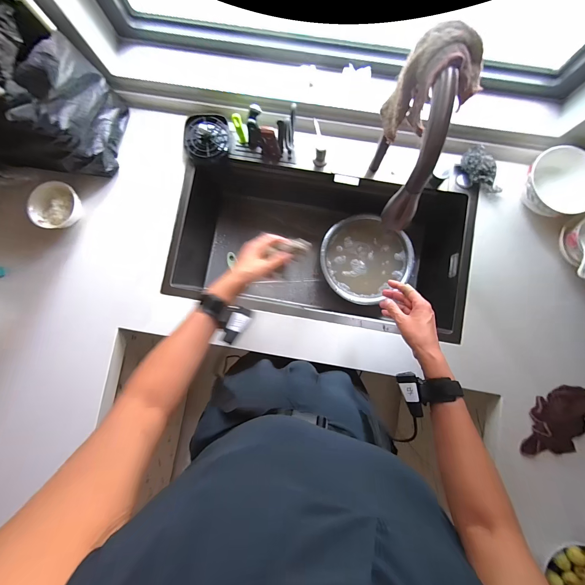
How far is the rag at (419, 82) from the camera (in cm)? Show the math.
Edge pixels: (380, 116), (481, 39)
Physical span ≈ 17.5 cm
Apparent span = √((481 - 380)² + (116 - 39)²) = 127 px
Focal length ≈ 280 px
Depth = focal length × physical span / apparent span = 280 × 17.5 / 127 = 38.6 cm
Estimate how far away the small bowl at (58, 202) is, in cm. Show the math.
Edge pixels: (26, 206), (82, 206)
Physical span ≈ 13.9 cm
Apparent span = 82 - 26 = 56 px
Depth = focal length × physical span / apparent span = 280 × 13.9 / 56 = 69.5 cm
